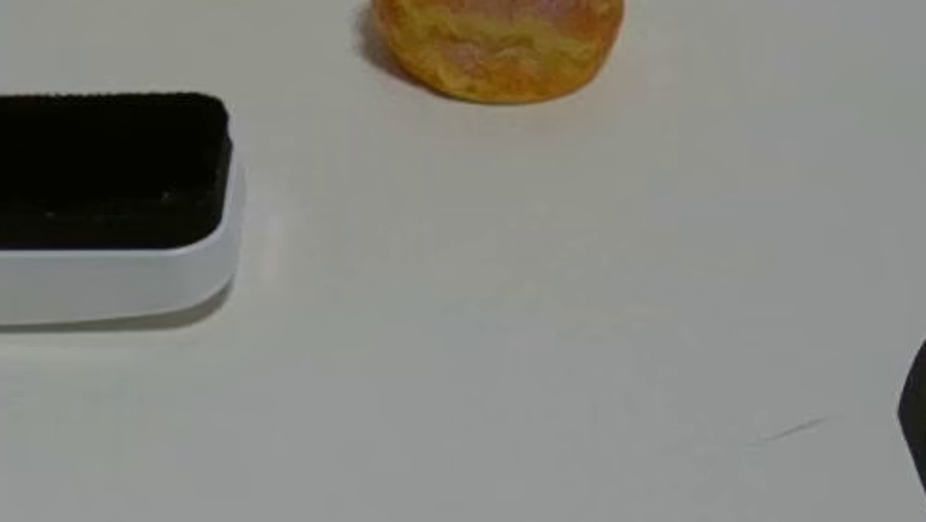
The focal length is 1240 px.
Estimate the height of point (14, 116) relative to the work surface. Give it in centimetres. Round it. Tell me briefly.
Its height is 3 cm.
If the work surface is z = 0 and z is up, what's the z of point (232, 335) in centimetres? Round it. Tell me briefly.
Its height is 0 cm.
